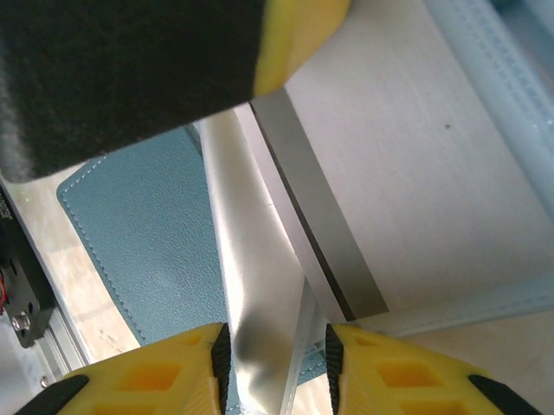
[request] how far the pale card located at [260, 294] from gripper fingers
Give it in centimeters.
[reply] It's 1.3 cm.
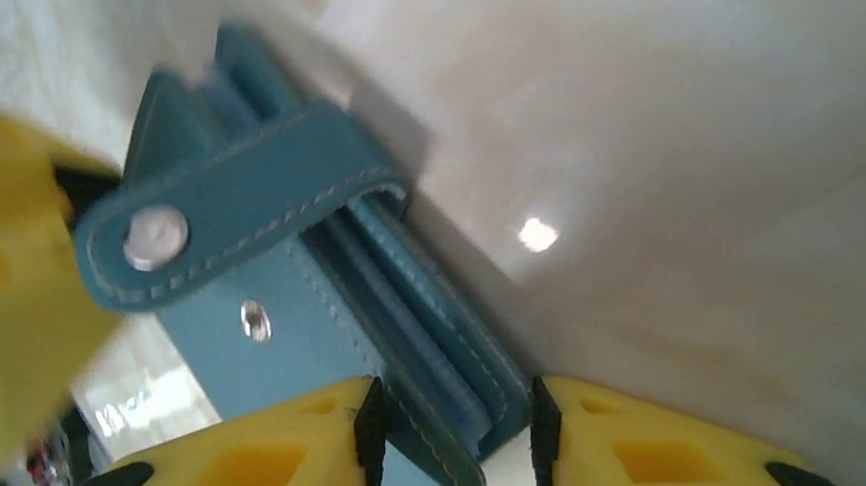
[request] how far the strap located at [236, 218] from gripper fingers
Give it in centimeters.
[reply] It's 4.7 cm.
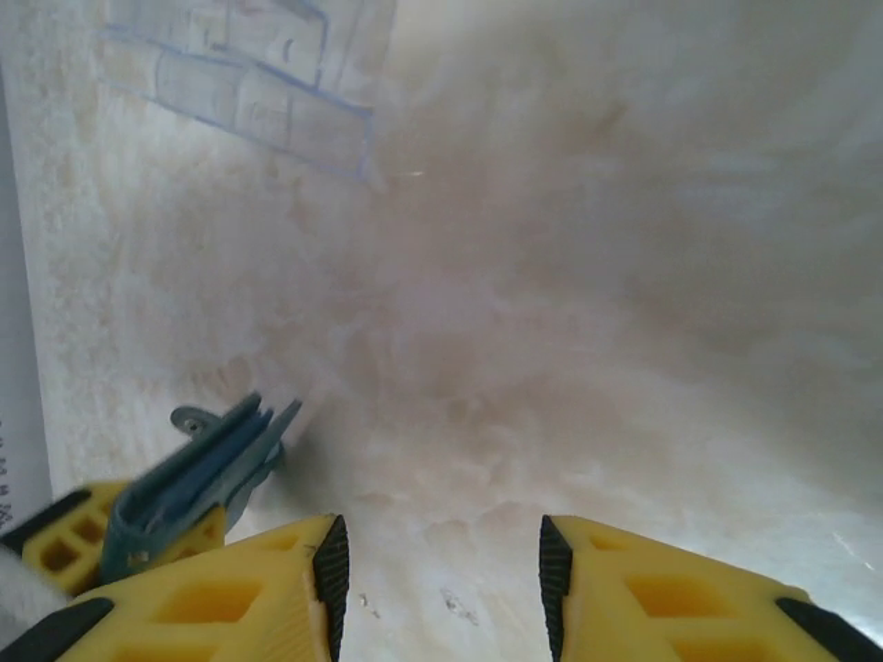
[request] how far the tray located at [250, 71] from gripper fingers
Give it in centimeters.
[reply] It's 22.7 cm.
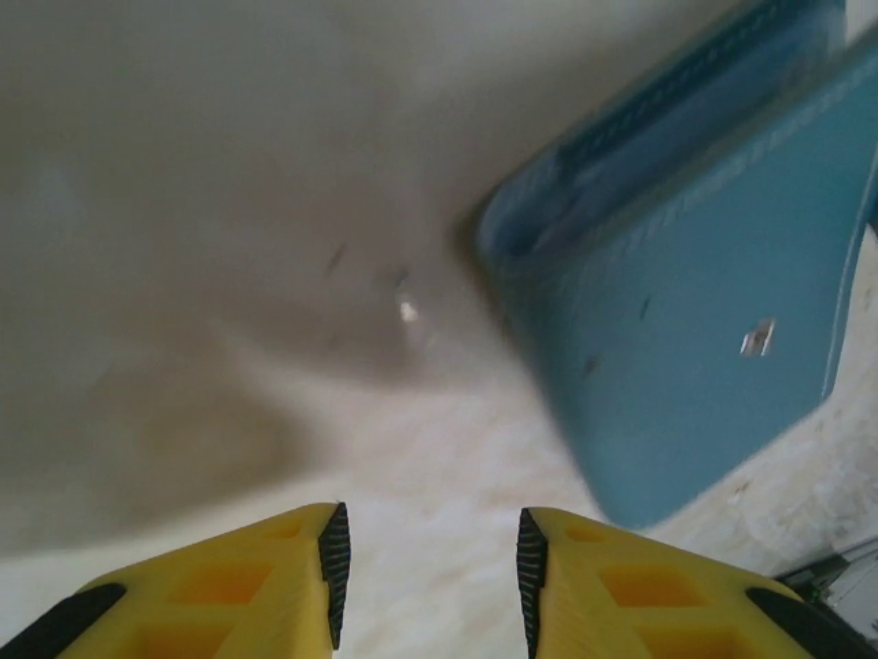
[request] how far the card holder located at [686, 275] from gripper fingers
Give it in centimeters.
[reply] It's 6.2 cm.
